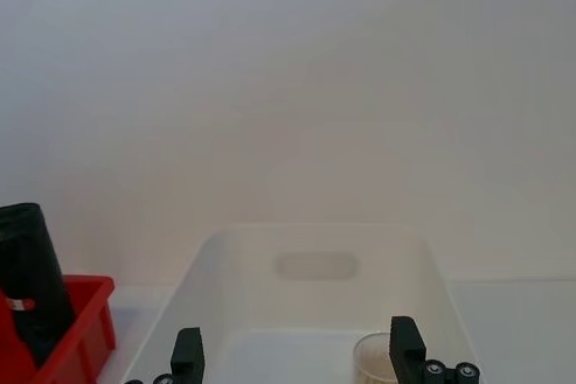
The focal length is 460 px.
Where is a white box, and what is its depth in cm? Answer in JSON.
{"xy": [283, 297], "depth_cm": 44.9}
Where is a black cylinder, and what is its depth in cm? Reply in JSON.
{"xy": [15, 248], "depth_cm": 35.0}
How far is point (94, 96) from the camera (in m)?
0.47
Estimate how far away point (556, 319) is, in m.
0.45
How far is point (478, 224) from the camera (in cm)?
50.3
